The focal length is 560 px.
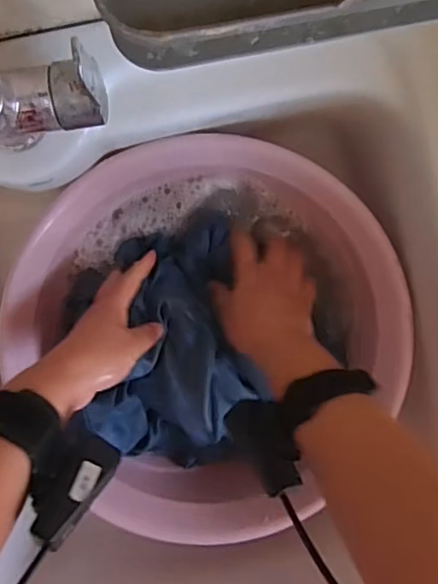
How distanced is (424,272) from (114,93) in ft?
0.939

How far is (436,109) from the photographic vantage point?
0.397 m

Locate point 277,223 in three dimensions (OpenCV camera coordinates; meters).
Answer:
(0.056, -0.069, 0.541)

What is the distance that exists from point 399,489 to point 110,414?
25.3cm

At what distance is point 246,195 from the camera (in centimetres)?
52.8

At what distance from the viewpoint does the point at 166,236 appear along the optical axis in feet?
1.748

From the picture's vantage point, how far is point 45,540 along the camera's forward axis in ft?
1.238

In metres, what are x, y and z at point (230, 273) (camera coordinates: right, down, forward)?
(0.010, -0.020, 0.528)

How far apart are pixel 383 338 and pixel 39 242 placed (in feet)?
1.014

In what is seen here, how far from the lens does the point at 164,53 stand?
0.619ft

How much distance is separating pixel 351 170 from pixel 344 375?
0.208 metres

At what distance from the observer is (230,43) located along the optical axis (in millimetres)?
189

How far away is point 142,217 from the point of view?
53.0 centimetres

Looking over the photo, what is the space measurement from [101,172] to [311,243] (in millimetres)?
220

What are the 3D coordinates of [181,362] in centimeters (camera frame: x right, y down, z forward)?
(-3.3, 5.8, 50.5)

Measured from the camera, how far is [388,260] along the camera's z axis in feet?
1.581

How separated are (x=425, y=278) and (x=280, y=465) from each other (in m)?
0.188

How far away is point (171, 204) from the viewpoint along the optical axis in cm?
53.0
